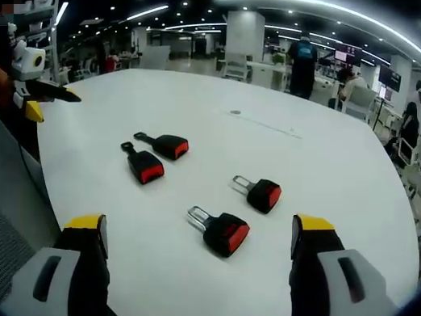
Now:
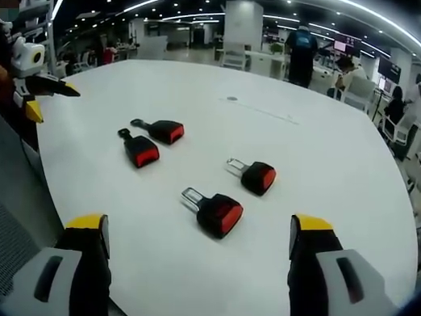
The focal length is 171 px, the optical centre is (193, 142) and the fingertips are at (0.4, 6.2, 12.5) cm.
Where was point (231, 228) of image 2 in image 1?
[238, 247]
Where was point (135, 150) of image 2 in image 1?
[140, 166]
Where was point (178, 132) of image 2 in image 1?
[183, 147]
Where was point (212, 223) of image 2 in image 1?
[218, 242]
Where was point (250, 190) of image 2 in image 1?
[255, 208]
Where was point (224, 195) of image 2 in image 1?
[231, 215]
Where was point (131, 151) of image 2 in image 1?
[135, 167]
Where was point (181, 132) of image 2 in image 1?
[186, 148]
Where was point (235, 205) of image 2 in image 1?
[241, 225]
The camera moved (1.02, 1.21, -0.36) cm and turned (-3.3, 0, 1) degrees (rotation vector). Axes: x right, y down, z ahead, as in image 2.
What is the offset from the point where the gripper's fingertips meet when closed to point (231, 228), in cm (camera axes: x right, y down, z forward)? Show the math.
In image 1: (238, 247)
Lens distortion: too large to triangulate
Estimated depth ≈ 19.7 cm
Right of the camera ≈ 4.9 cm
Down from the camera ≈ 11.0 cm
Offset = (right, down, depth) - fingertips = (4.9, 11.0, 19.7) - (0.4, 6.2, 12.5) = (4.5, 4.8, 7.2) cm
Between the fingers? no
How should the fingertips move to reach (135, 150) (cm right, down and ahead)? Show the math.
In image 1: (140, 166)
Lens distortion: small
Without the rotation = (140, 166) rotated by (3.3, 0, -1) degrees = (141, 157)
Parallax in y = 157 - 150 = 7 px, too small to triangulate
Estimated depth ≈ 29.6 cm
Right of the camera ≈ -10.4 cm
Down from the camera ≈ 1.4 cm
Offset = (right, down, depth) - fingertips = (-10.4, 1.4, 29.6) - (0.4, 6.2, 12.5) = (-10.8, -4.8, 17.1) cm
Between the fingers? no
